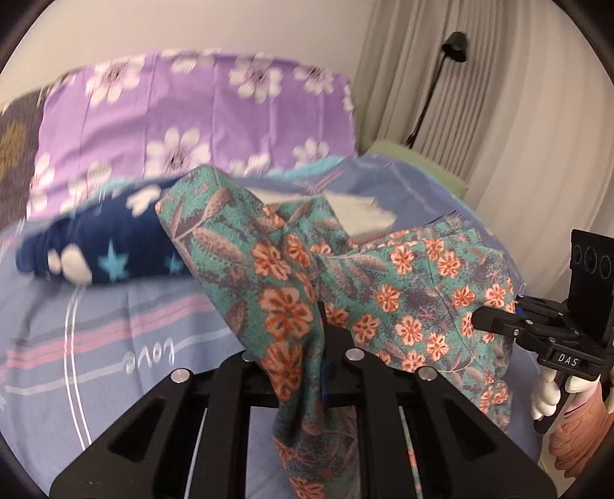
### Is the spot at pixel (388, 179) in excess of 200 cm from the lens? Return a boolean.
False

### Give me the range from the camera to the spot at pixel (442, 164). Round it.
101 cm.

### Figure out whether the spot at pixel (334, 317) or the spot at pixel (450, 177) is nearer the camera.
The spot at pixel (334, 317).

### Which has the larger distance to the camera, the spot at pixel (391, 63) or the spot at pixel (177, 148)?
The spot at pixel (391, 63).

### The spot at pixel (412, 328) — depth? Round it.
14 cm.

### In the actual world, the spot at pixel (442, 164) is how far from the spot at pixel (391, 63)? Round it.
70 cm.

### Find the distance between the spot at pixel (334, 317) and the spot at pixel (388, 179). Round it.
71 cm.

